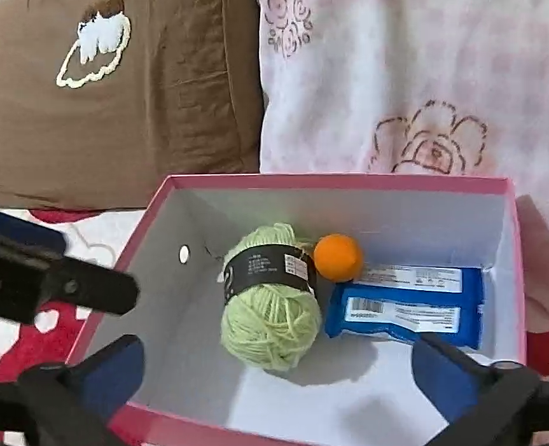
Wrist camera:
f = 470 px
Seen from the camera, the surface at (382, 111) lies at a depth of 36 cm.
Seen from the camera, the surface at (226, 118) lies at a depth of 47 cm.
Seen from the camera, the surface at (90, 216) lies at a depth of 57 cm.
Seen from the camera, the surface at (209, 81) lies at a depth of 46 cm.
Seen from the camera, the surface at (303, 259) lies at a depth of 37 cm.
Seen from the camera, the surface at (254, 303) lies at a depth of 34 cm.
